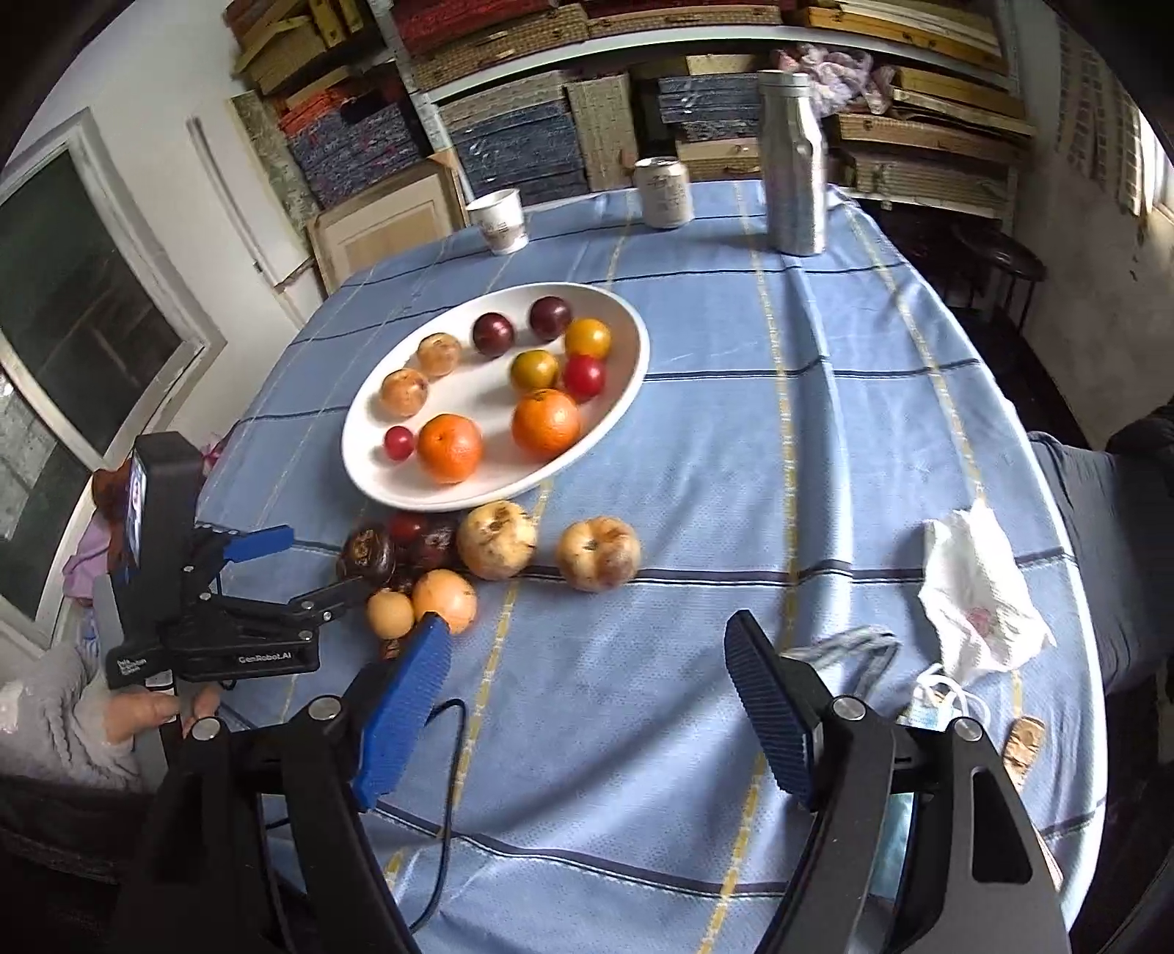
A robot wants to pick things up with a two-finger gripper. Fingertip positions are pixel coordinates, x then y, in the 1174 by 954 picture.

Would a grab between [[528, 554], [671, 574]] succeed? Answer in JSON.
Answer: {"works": false, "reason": "blocked"}

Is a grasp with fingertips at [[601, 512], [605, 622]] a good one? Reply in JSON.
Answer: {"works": true}

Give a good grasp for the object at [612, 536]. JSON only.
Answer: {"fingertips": [[550, 590], [656, 537]]}

